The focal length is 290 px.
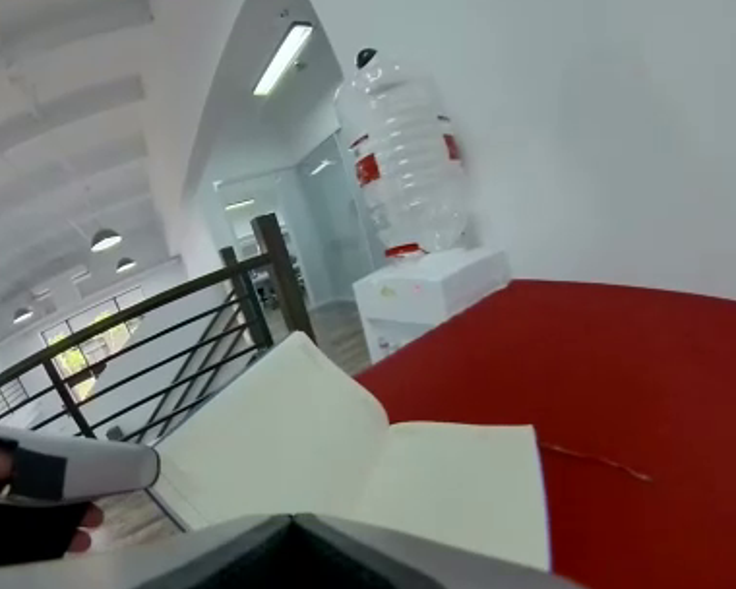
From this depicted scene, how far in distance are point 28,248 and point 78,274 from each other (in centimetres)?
112.6

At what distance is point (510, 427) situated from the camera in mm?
261

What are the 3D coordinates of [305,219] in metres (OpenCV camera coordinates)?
(-1.022, -1.293, 4.994)

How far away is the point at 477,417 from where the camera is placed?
11.59 inches

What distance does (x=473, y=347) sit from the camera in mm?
457

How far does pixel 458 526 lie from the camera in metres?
0.169

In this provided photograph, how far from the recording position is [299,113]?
4201 millimetres

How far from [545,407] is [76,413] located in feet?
7.069

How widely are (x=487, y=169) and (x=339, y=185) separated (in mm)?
3873

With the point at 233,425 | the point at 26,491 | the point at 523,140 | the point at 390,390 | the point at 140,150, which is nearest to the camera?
the point at 26,491

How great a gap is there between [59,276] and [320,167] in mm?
5114

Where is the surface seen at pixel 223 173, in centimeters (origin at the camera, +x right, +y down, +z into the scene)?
(-207.3, -195.5, 412.8)

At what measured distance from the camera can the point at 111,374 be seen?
1603mm

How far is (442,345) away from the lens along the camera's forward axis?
0.489 meters

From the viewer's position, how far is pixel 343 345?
2.887 meters

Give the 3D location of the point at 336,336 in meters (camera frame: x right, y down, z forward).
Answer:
(-0.346, 0.457, 3.256)

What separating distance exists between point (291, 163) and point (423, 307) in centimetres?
491.2

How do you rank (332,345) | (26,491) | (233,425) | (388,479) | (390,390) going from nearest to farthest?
1. (26,491)
2. (233,425)
3. (388,479)
4. (390,390)
5. (332,345)

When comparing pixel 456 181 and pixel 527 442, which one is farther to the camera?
pixel 456 181

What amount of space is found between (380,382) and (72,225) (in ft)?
20.939

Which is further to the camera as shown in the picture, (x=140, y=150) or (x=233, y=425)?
(x=140, y=150)

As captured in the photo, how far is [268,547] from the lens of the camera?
0.211ft

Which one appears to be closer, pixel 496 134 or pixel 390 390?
pixel 390 390
